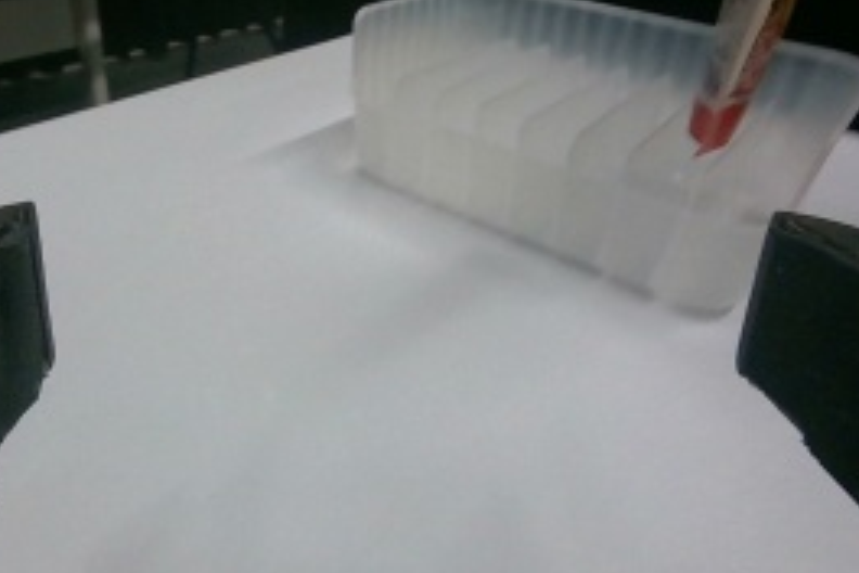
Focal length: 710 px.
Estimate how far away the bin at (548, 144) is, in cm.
33.0
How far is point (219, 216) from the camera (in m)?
0.375
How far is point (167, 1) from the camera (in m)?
2.575
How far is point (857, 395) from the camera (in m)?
0.073
